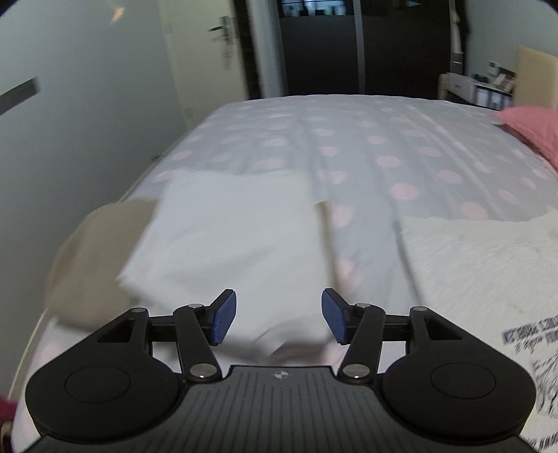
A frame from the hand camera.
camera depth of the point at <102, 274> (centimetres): 34.2
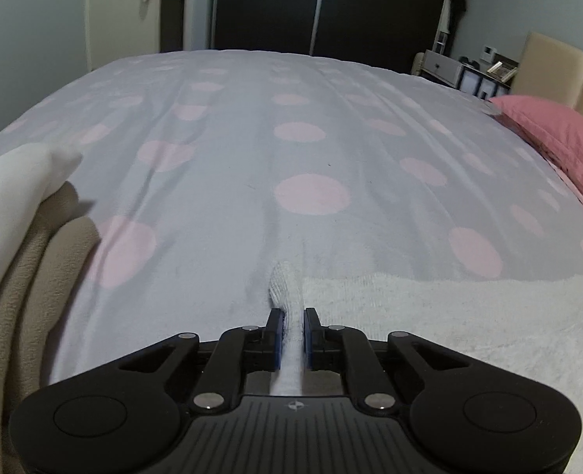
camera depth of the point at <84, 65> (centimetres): 149.0
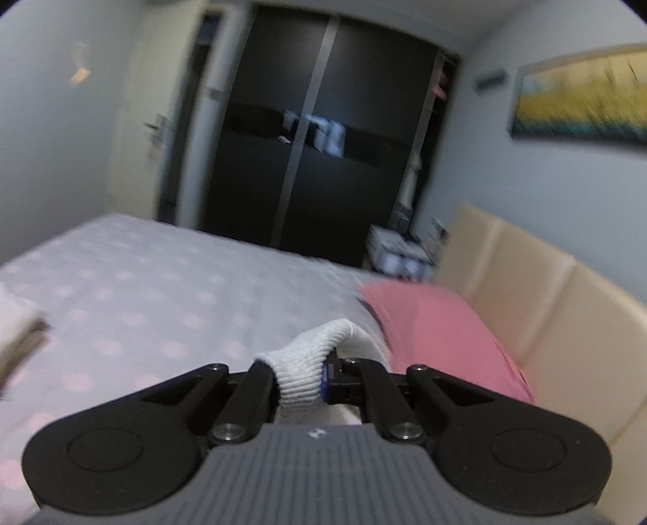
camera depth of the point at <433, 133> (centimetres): 221.5
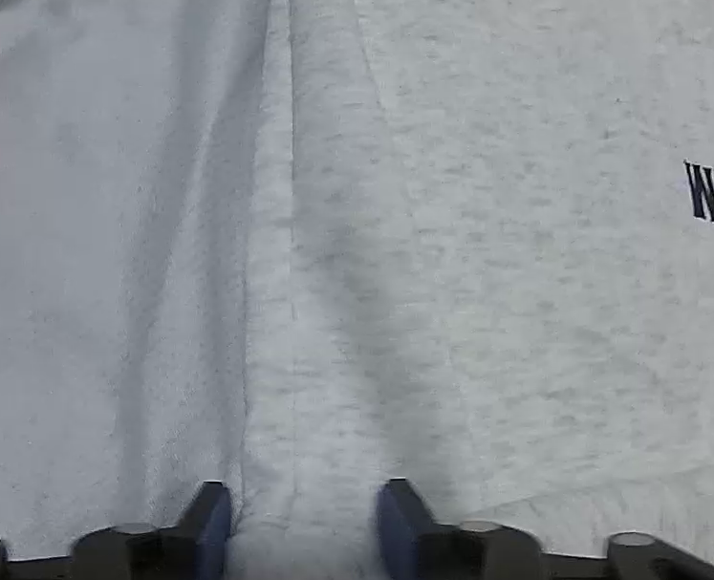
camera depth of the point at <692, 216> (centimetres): 21.1
